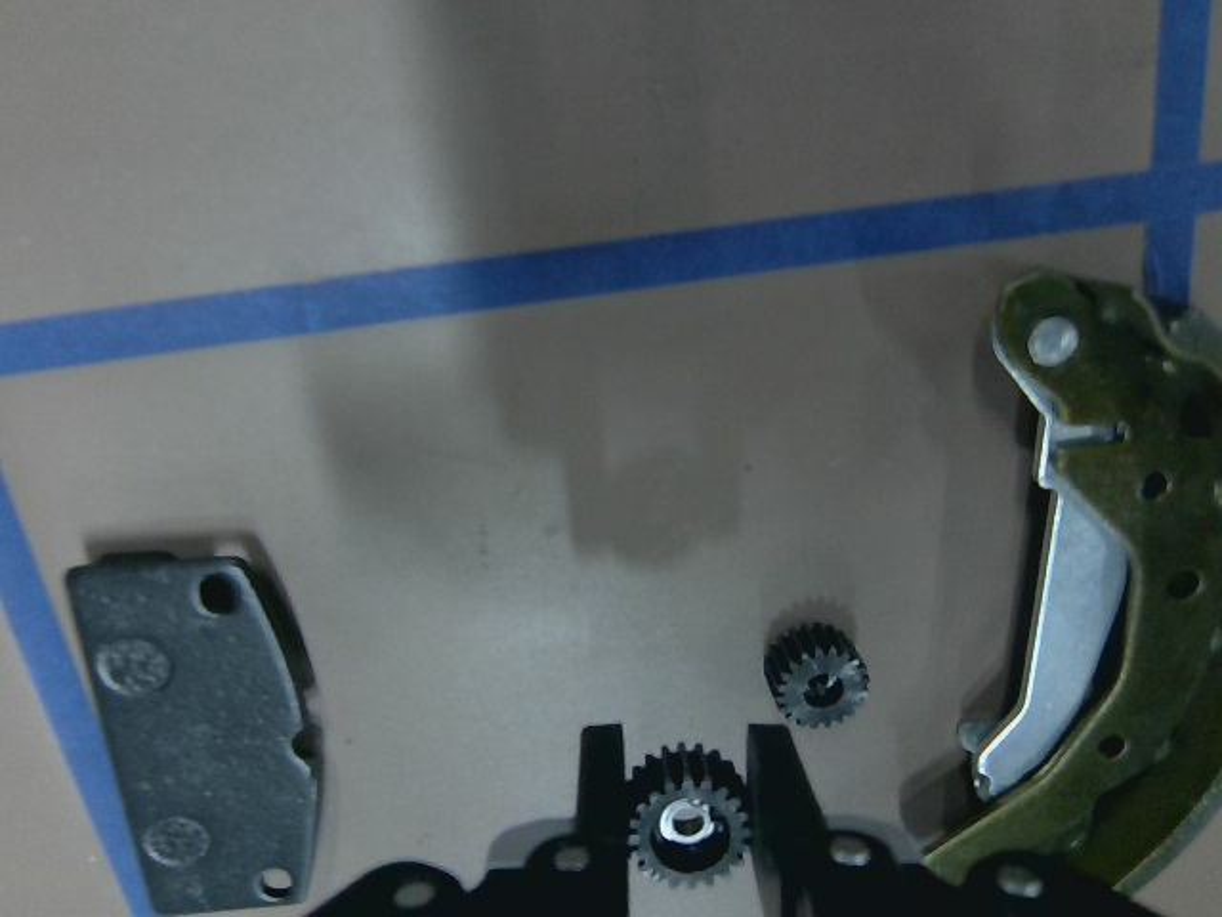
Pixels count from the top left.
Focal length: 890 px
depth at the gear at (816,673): 19.6cm
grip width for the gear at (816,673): 2.1cm
